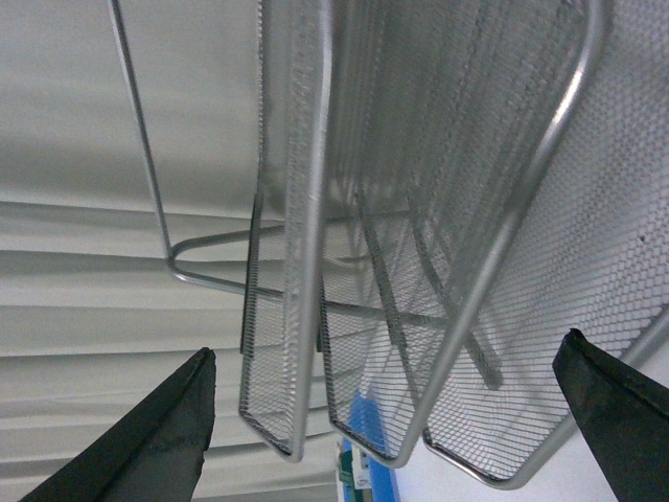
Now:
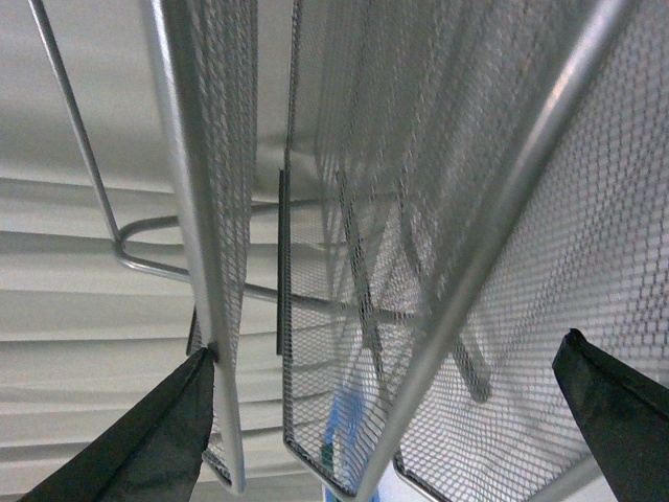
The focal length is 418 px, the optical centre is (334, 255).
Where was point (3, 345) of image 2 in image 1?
[48, 359]
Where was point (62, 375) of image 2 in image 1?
[99, 388]
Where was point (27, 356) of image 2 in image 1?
[69, 369]
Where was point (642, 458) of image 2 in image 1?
on the gripper
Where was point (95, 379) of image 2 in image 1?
[129, 391]
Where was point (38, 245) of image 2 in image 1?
[89, 264]
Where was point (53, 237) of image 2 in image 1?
[103, 257]
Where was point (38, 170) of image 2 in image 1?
[94, 198]
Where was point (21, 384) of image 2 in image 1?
[61, 396]
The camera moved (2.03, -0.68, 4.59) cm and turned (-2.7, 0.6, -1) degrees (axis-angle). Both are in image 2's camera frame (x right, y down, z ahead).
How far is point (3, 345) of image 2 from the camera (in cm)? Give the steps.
Match in image 1: (48, 359)
Lens distortion: small
Corrected for the turn = (48, 359) rotated by (2.7, -0.6, 1) degrees = (43, 334)
Disparity in x = 43 − 3 = 40 px
Pixels from centre = 43 − 334 = -291 px
Depth = (focal length × move right − pixels from centre × move ahead) ÷ disparity = (418 × 2.03 − (-291) × 4.59) ÷ 40 = (848.54 − (-1335.69)) ÷ 40 = 2184.23 ÷ 40 = 54.6 cm
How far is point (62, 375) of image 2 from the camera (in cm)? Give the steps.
Match in image 1: (99, 388)
Lens distortion: small
Corrected for the turn = (99, 388) rotated by (2.7, -0.6, 1) degrees = (94, 363)
Disparity in x = 94 − 62 = 32 px
Pixels from centre = 94 − 334 = -240 px
Depth = (focal length × move right − pixels from centre × move ahead) ÷ disparity = (418 × 2.03 − (-240) × 4.59) ÷ 32 = (848.54 − (-1101.6)) ÷ 32 = 1950.14 ÷ 32 = 60.9 cm
